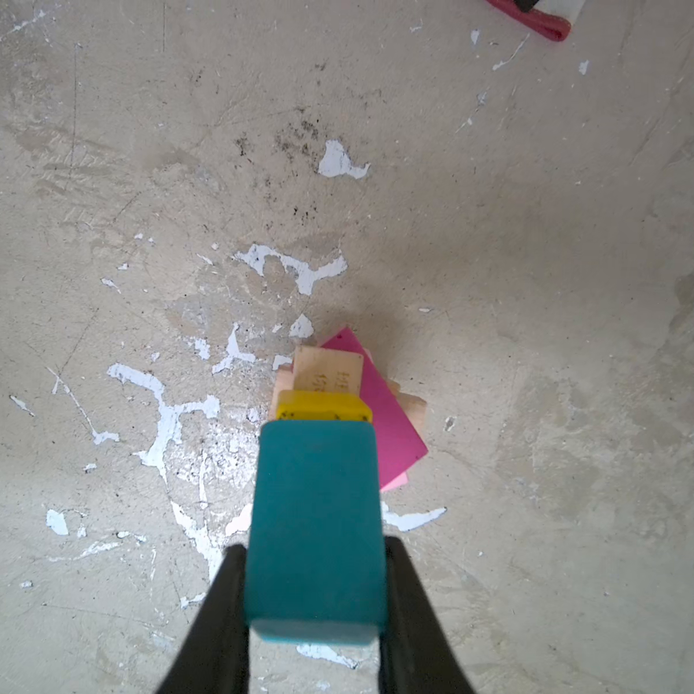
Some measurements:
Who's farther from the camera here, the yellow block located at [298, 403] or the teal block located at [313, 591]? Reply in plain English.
The yellow block is the more distant one.

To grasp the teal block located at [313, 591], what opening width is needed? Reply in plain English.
0.029 m or so.

